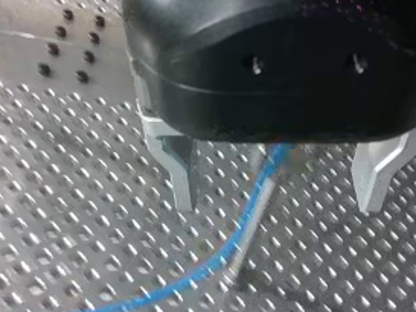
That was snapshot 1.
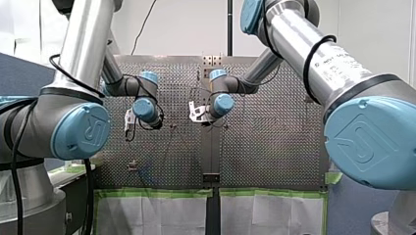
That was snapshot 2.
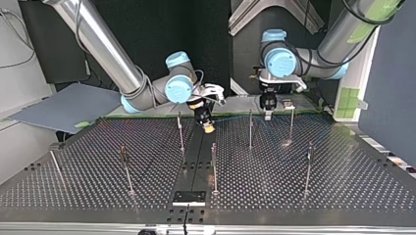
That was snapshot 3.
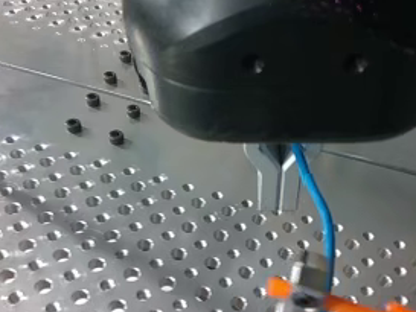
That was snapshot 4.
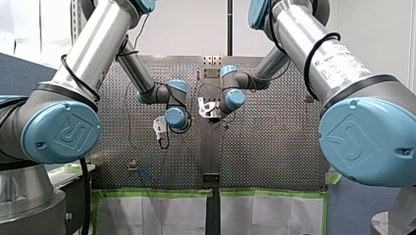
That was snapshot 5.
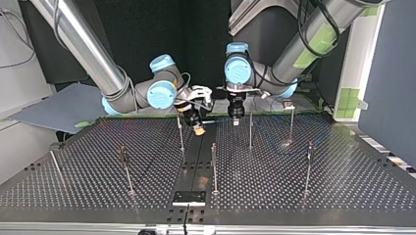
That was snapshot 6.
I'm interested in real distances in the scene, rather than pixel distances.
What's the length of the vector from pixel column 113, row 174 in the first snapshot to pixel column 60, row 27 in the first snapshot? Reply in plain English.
Taking depth into account, pixel column 113, row 174 in the first snapshot and pixel column 60, row 27 in the first snapshot are 0.182m apart.
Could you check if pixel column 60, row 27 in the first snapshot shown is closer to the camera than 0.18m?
No.
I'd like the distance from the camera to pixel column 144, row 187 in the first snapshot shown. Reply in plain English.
Pixel column 144, row 187 in the first snapshot shown has a depth from the camera of 0.342m.
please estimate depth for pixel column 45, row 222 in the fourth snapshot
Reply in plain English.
The distance from the camera to pixel column 45, row 222 in the fourth snapshot comes out to 0.275m.
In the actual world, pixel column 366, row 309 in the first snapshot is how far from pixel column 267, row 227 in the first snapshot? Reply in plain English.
Measured point to point, pixel column 366, row 309 in the first snapshot and pixel column 267, row 227 in the first snapshot are 0.088m apart.
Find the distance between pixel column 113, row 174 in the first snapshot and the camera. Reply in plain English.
Seen from the camera, pixel column 113, row 174 in the first snapshot lies at a depth of 0.346m.
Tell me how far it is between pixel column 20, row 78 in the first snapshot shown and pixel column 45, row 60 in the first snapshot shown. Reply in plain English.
Measured point to point, pixel column 20, row 78 in the first snapshot shown and pixel column 45, row 60 in the first snapshot shown are 0.032m apart.
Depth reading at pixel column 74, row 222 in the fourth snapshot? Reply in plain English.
From the lens, pixel column 74, row 222 in the fourth snapshot is about 0.276m away.
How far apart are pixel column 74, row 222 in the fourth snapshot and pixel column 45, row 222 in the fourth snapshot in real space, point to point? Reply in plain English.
As the crow flies, pixel column 74, row 222 in the fourth snapshot to pixel column 45, row 222 in the fourth snapshot is 0.016m.
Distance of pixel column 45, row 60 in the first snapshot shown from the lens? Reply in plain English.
In camera coordinates, pixel column 45, row 60 in the first snapshot shown has a depth of 0.419m.
